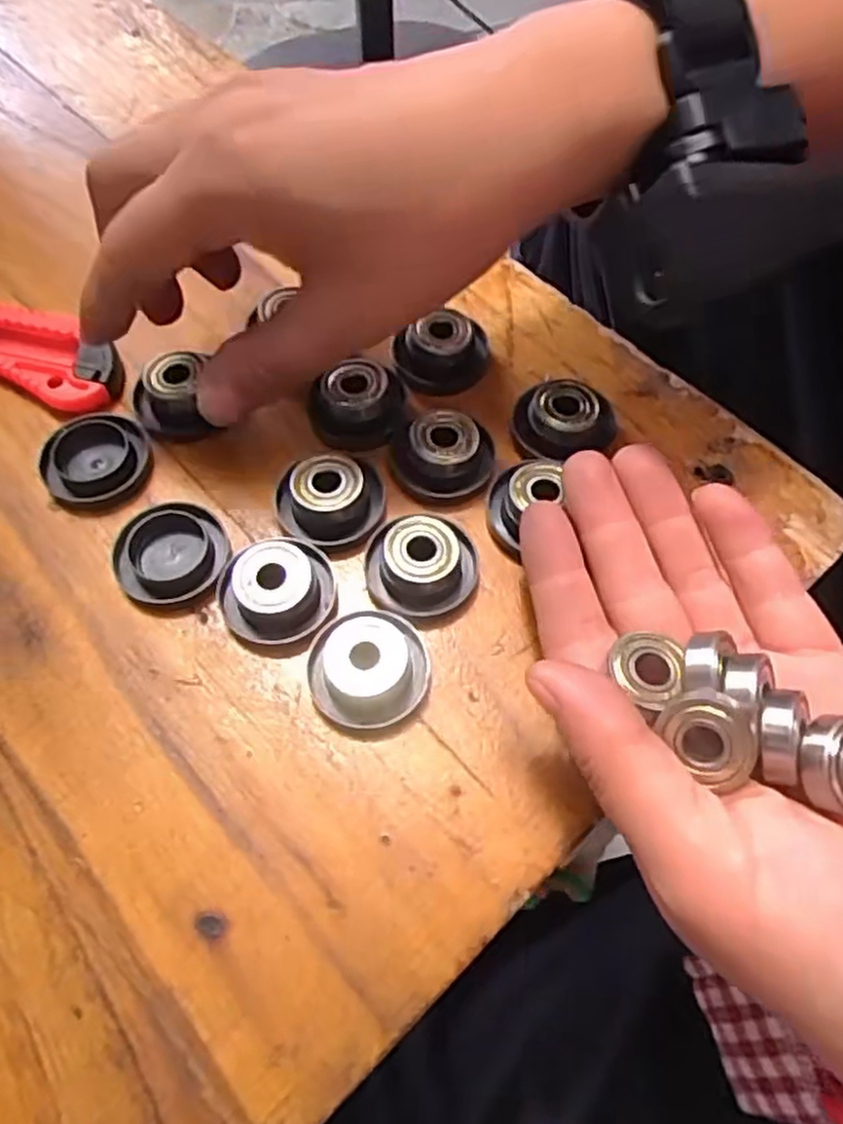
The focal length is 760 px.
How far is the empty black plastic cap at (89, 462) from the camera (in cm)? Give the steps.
Edge pixels: (38, 463), (153, 462)
Real size ~ 3.6 cm
Size in pixels = sqrt((153 - 38)**2 + (463 - 462)**2) = 115 px
Distance from the camera = focal length * real size / size in pixels = 760 * 3.6 / 115 = 23.8 cm
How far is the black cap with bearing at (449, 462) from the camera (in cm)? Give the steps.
Edge pixels: (390, 458), (496, 458)
Real size ~ 3.3 cm
Size in pixels = 496 - 390 = 106 px
Distance from the camera = focal length * real size / size in pixels = 760 * 3.3 / 106 = 23.7 cm
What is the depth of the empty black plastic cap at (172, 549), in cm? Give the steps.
Edge pixels: (112, 555), (231, 555)
Real size ~ 3.5 cm
Size in pixels = 231 - 112 = 119 px
Distance from the camera = focal length * real size / size in pixels = 760 * 3.5 / 119 = 22.4 cm
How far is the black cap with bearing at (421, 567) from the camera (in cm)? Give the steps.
Edge pixels: (364, 569), (478, 569)
Real size ~ 3.3 cm
Size in pixels = 478 - 364 = 114 px
Distance from the camera = focal length * real size / size in pixels = 760 * 3.3 / 114 = 22.0 cm
